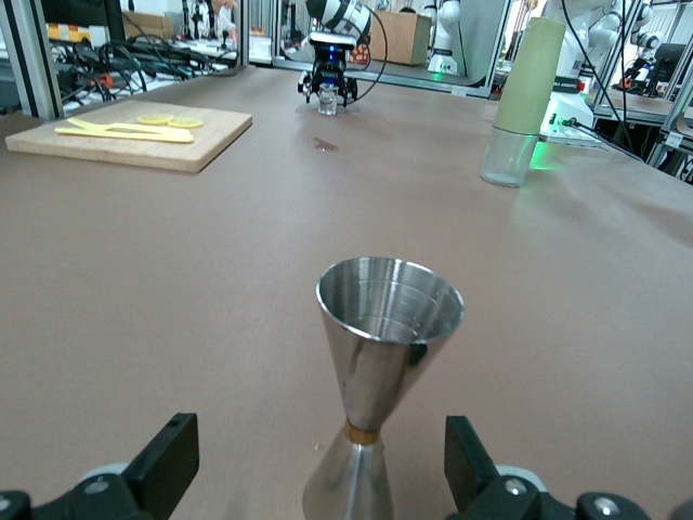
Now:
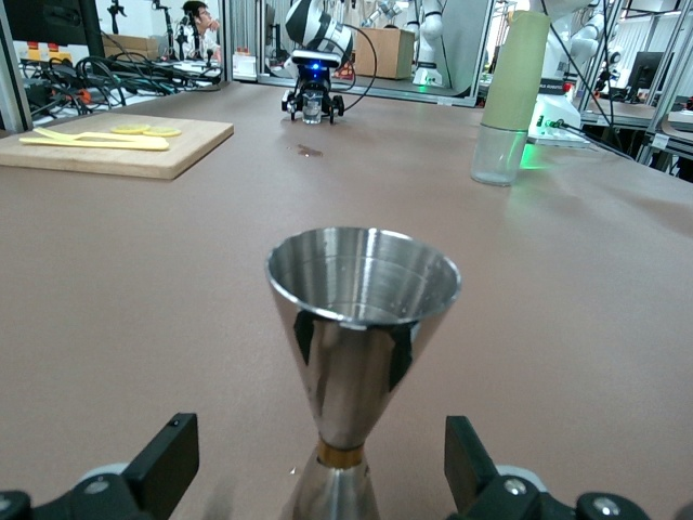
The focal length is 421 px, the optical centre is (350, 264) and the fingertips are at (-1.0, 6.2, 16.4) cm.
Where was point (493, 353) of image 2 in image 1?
[492, 352]
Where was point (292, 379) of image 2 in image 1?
[311, 372]
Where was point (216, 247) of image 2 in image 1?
[240, 243]
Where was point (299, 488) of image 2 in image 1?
[327, 460]
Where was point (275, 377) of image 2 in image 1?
[295, 369]
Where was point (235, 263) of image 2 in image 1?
[259, 260]
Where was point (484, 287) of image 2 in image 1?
[488, 289]
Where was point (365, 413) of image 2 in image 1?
[383, 406]
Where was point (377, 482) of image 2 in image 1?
[388, 459]
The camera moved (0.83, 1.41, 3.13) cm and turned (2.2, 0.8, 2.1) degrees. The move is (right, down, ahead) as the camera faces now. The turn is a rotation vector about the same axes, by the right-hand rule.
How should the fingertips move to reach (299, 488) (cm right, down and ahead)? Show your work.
Match in image 1: (327, 460)
Lens distortion: small
With the camera's turn undone = (327, 460) rotated by (-2.2, -0.8, -2.1) degrees = (328, 481)
Parallax in x = 328 - 299 = 29 px
Pixels from centre = 328 - 350 = -22 px
Depth = (focal length * move right - pixels from centre * move ahead) / parallax = (421 * 0.83 - (-22) * 3.13) / 29 = (349.43 - (-68.86)) / 29 = 418.29 / 29 = 14.4 cm
Right of the camera = (x - centre x) * depth / focal length = (299 - 350) * 14.4 / 421 = -1.7 cm
Down from the camera = (y - centre y) * depth / focal length = (488 - 264) * 14.4 / 421 = 7.7 cm
Offset = (right, down, depth) - fingertips = (-1.7, 7.7, 14.4) - (-1.0, 6.2, 16.4) = (-0.7, 1.5, -2.0) cm
Between the fingers? maybe
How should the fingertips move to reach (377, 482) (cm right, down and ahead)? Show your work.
Match in image 1: (388, 459)
Lens distortion: small
With the camera's turn undone = (388, 459) rotated by (-2.2, -0.8, -2.1) degrees = (390, 477)
Parallax in x = 390 - 377 = 13 px
Pixels from centre = 390 - 350 = 40 px
Depth = (focal length * move right - pixels from centre * move ahead) / parallax = (421 * 0.83 - 40 * 3.13) / 13 = (349.43 - 125.2) / 13 = 224.23 / 13 = 17.2 cm
Right of the camera = (x - centre x) * depth / focal length = (377 - 350) * 17.2 / 421 = 1.1 cm
Down from the camera = (y - centre y) * depth / focal length = (482 - 264) * 17.2 / 421 = 8.9 cm
Offset = (right, down, depth) - fingertips = (1.1, 8.9, 17.2) - (-1.0, 6.2, 16.4) = (2.1, 2.7, 0.8) cm
Between the fingers? no
